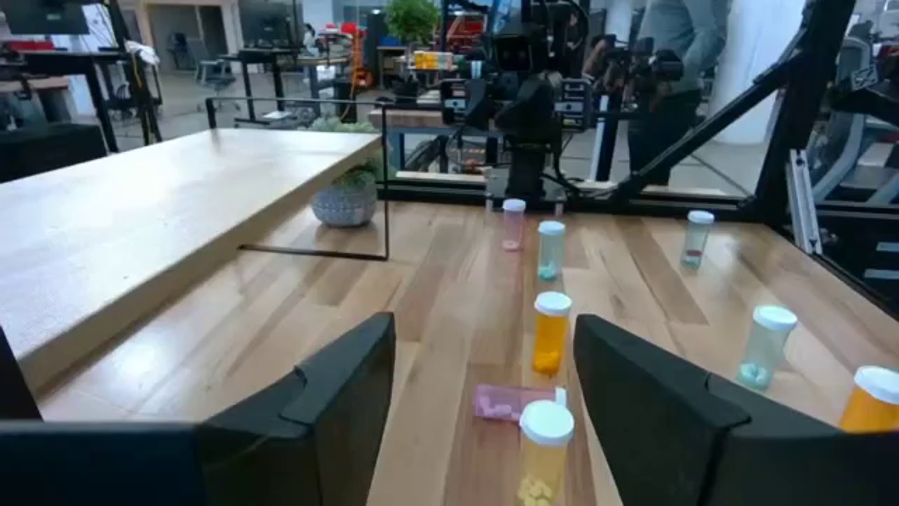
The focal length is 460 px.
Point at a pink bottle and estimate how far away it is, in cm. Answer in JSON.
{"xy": [513, 205], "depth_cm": 55.5}
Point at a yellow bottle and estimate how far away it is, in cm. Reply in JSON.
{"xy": [554, 302], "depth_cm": 34.3}
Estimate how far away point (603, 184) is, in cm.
73.9
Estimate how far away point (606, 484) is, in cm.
27.1
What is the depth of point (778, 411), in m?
0.063
